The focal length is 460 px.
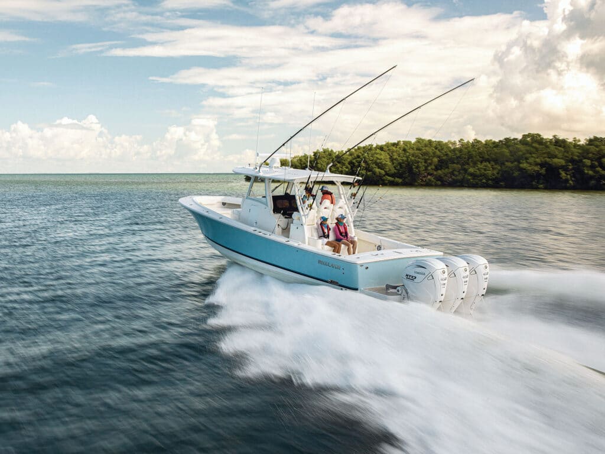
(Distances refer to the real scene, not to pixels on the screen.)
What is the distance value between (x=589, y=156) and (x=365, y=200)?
47.6 metres

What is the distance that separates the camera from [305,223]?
9.05 m

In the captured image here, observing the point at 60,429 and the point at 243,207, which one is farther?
the point at 243,207

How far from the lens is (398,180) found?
77688 mm

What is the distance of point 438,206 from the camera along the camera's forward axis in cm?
3428

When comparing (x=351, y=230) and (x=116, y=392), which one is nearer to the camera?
(x=116, y=392)

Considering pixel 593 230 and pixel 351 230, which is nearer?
pixel 351 230

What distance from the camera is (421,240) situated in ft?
56.6

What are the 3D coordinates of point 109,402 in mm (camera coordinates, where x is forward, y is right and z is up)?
(5414, -2281, -2065)

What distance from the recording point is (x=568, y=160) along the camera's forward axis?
66.9m

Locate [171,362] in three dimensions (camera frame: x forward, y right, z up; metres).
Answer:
(6.50, -1.86, -1.92)

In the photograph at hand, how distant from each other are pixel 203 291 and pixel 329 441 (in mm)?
6132

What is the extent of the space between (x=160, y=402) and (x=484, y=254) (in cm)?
1204

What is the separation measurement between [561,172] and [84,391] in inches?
2863

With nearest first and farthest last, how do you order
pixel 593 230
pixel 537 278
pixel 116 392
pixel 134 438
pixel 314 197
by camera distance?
pixel 134 438
pixel 116 392
pixel 314 197
pixel 537 278
pixel 593 230

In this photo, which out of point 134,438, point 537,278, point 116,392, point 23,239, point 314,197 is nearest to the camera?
point 134,438

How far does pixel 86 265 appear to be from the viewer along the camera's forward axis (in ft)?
41.0

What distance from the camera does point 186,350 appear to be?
6.93m

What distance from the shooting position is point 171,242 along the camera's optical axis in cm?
1662

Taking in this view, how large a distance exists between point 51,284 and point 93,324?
3.30 meters

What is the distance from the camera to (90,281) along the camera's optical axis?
35.5 ft

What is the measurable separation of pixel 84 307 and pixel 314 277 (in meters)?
4.48

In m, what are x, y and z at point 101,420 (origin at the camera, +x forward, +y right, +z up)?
(5.05, -2.21, -2.12)
